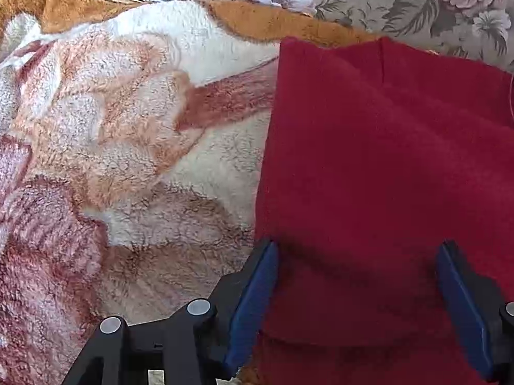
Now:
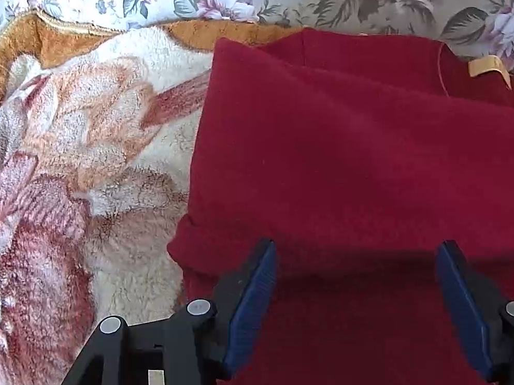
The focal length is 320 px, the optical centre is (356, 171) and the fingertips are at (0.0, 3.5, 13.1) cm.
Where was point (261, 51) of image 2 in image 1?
[337, 57]
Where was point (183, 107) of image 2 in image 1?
[233, 110]
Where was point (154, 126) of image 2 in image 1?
[193, 129]
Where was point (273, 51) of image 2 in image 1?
[349, 58]
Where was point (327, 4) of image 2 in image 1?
[399, 11]
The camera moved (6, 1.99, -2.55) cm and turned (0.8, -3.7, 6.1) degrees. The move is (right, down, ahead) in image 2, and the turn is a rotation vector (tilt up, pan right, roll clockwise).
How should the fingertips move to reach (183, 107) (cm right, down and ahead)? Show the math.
Same point in image 1: (233, 110)
Lens distortion: too large to triangulate
Estimated depth ≈ 19.8 cm
Right of the camera ≈ -12.2 cm
Down from the camera ≈ -4.5 cm
Offset = (right, down, depth) − fingertips = (-12.2, -4.5, 19.8) − (0.0, 3.5, 13.1) = (-12.2, -8.0, 6.7) cm
Between the fingers? no
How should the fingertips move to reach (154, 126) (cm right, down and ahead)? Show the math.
Same point in image 1: (193, 129)
Lens distortion: too large to triangulate
Estimated depth ≈ 18.7 cm
Right of the camera ≈ -13.9 cm
Down from the camera ≈ -3.1 cm
Offset = (right, down, depth) − fingertips = (-13.9, -3.1, 18.7) − (0.0, 3.5, 13.1) = (-13.9, -6.6, 5.6) cm
Between the fingers? no
